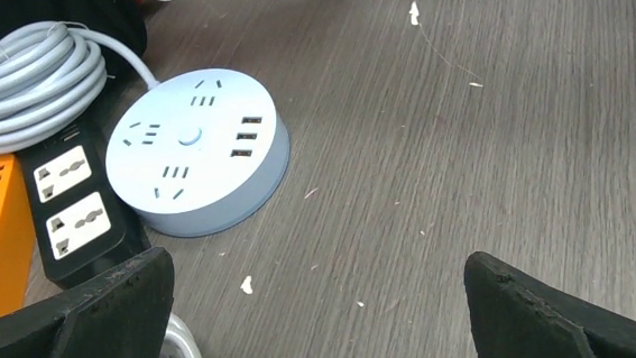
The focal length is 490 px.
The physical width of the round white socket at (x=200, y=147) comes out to 10.2 centimetres.
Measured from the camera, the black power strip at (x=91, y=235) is 26.3 centimetres away.
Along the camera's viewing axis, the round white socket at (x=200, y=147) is 28.2 centimetres out.
